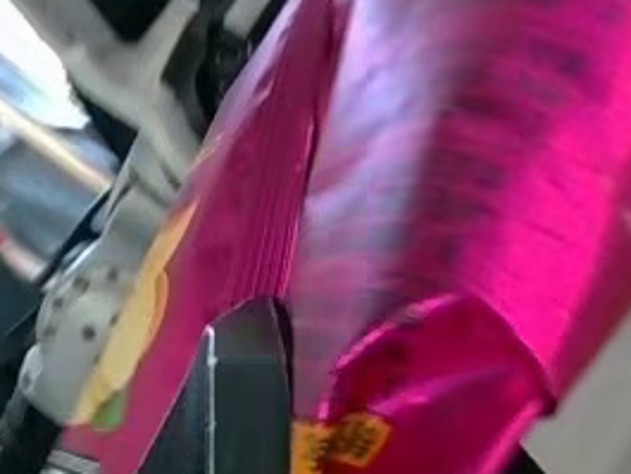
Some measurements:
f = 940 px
<question>depth of the point at (589, 132)
(in cm)</question>
<answer>Maybe 6.9 centimetres.</answer>
<question>How distant is the point at (179, 117) from the point at (432, 317) (cm)?</question>
<answer>Best guess: 21.9 centimetres.</answer>
<question>Give me the range from the camera to the point at (379, 360). (in cm)</question>
<answer>That's 6.6 centimetres.</answer>
